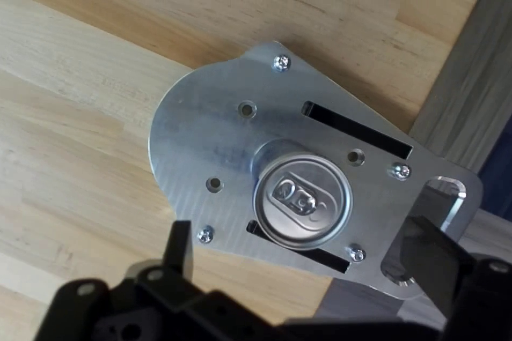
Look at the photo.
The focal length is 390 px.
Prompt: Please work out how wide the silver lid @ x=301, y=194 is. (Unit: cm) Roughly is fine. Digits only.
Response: 8

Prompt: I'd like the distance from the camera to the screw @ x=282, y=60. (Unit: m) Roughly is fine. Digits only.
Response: 0.32

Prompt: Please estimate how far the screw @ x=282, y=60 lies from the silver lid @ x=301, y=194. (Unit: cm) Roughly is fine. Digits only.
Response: 11

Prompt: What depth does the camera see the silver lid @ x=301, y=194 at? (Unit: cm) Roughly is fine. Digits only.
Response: 33

